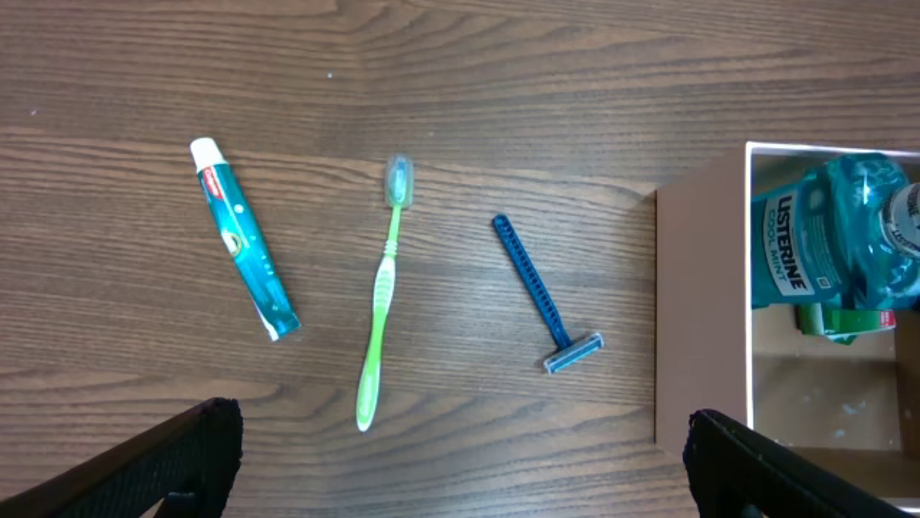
**Question:** If the bottle seen at (835,232) were pushed sideways toward the image's middle, would it go right or left?
**Answer:** left

**Question:** Coming at the bottle seen at (835,232) from the same side as the toothbrush seen at (400,170): is that the right or left in the camera image?
**Answer:** left

**Question:** If both were identical tools, which would look larger to this wrist camera, the toothbrush seen at (400,170) or the bottle seen at (835,232)?
**Answer:** the bottle

